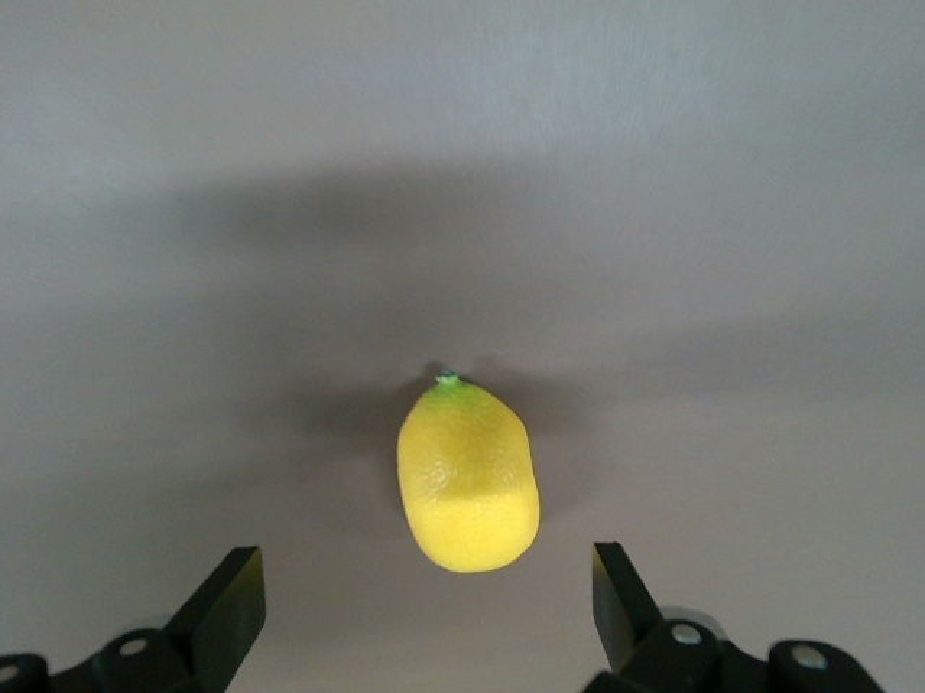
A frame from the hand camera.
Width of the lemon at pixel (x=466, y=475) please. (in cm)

About 5.4 cm

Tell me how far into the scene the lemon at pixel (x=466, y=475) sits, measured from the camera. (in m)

About 0.215 m

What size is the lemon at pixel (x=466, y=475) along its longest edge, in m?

About 0.083 m

